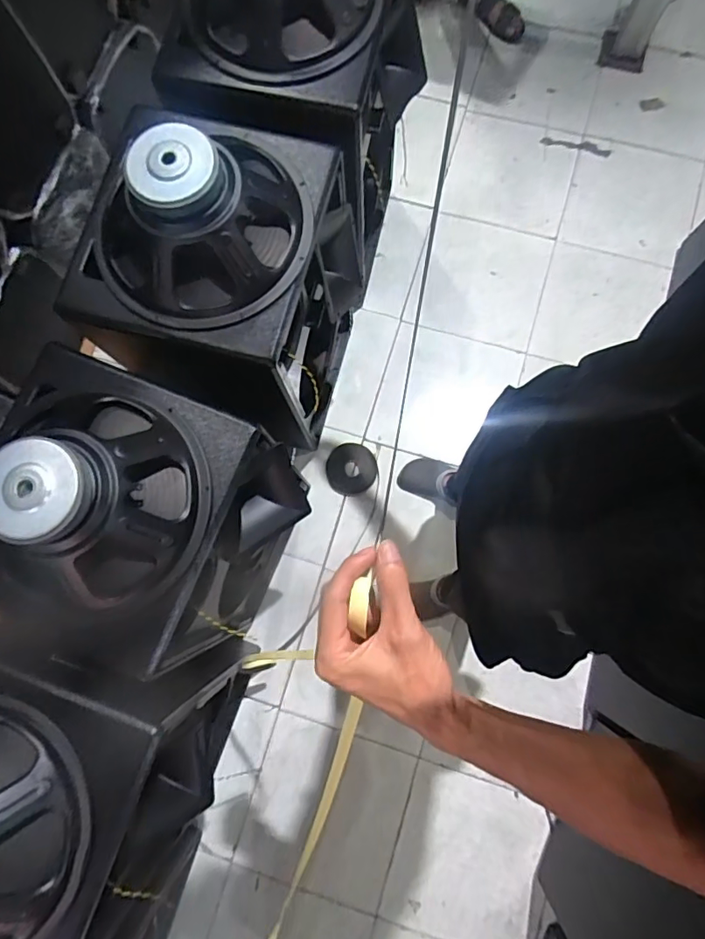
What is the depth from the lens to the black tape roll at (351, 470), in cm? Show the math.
Edges: (351, 442), (351, 497)
Actual size across the line of sight ≈ 16.3 cm
Apparent size = 497 − 442 = 55 px
Focal length ≈ 500 px
Distance = focal length × actual size / apparent size = 500 × 16.3 / 55 = 148.2 cm
